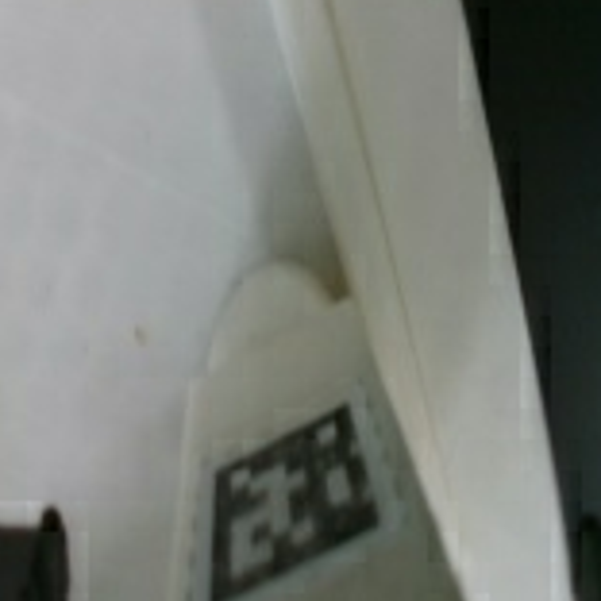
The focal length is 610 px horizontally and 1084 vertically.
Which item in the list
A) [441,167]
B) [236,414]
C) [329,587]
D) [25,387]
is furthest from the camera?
[25,387]

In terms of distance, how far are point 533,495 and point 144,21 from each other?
0.097 m

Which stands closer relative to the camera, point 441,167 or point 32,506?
point 441,167

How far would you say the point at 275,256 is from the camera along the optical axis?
13.7 cm

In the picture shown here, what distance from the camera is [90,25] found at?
0.125 meters

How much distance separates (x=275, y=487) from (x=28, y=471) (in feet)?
0.275

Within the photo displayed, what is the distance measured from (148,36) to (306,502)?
7.8 centimetres

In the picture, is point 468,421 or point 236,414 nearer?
point 236,414

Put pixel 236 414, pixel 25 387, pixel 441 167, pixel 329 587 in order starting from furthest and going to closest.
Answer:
pixel 25 387 > pixel 441 167 > pixel 236 414 > pixel 329 587

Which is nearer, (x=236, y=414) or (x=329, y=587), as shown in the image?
(x=329, y=587)

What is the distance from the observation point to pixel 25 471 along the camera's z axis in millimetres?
136

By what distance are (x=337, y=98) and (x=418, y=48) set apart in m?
0.015

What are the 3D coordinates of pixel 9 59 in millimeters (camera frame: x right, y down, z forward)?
(-60, -28, 123)

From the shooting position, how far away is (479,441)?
4.81 inches

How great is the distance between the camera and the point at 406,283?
11.6cm

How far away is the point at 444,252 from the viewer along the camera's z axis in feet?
0.379

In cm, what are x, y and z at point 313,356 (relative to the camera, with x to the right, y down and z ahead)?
(0.2, 0.5, 9.4)

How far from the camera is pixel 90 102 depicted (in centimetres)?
12.7

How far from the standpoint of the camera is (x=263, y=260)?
0.448 ft

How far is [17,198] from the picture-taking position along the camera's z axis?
12.8cm

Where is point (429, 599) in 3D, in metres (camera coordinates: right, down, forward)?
(0.012, 0.015, 0.056)

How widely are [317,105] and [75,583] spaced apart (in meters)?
0.086
